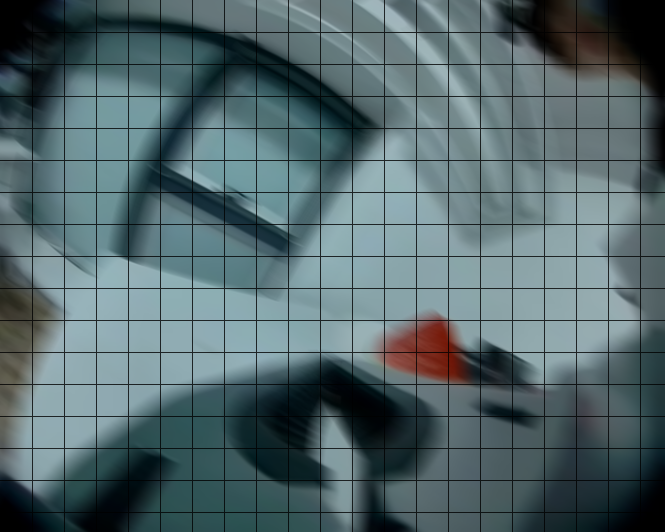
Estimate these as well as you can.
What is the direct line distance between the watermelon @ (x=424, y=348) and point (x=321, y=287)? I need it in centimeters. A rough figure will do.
That's roughly 67 centimetres.
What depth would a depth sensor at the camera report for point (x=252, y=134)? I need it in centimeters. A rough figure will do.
Estimated at 71 centimetres.
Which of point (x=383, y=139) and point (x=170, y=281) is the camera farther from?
Point (x=383, y=139) is farther.
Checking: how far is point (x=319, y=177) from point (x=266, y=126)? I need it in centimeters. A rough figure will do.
Estimated: 41 centimetres.
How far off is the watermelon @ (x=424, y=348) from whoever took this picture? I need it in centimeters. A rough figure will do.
That's 13 centimetres.
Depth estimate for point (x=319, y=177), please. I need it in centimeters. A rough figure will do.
I'd say 91 centimetres.
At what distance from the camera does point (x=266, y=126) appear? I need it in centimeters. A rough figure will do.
The depth is 72 centimetres.
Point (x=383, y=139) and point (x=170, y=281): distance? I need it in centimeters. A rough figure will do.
Looks like 94 centimetres.
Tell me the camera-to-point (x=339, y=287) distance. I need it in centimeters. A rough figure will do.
Somewhere near 82 centimetres.
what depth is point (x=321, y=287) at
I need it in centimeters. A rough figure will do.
Approximately 79 centimetres.
